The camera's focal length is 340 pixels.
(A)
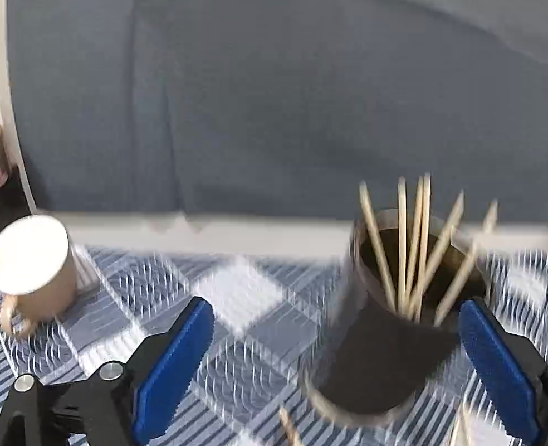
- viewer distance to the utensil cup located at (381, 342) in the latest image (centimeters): 19
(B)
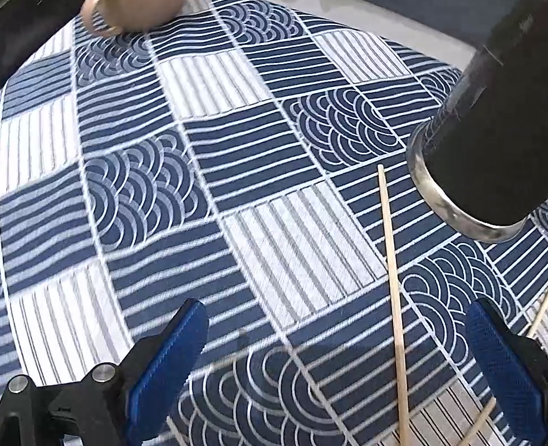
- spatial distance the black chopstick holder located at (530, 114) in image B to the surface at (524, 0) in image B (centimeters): 6
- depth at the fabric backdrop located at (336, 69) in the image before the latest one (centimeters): 33
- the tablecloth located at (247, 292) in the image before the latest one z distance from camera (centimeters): 38
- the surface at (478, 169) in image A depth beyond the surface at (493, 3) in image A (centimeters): 15
